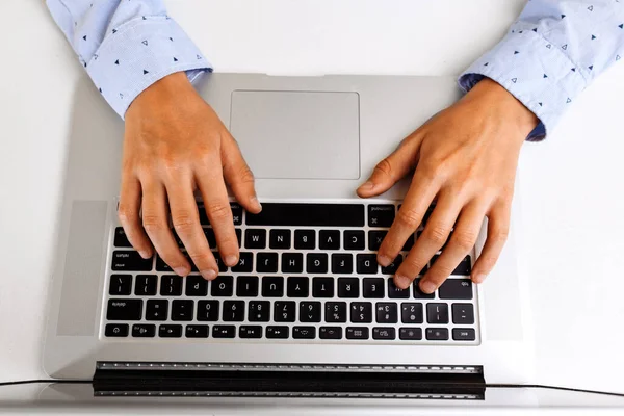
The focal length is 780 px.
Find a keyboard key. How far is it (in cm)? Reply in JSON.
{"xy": [308, 215], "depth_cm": 59.9}
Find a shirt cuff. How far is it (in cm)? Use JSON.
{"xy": [530, 76], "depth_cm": 61.6}
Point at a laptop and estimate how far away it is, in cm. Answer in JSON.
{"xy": [280, 269], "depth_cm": 58.7}
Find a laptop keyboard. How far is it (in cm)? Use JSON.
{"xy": [289, 285], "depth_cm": 58.5}
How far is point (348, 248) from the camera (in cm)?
59.1
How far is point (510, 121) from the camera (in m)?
0.612
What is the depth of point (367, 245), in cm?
59.2
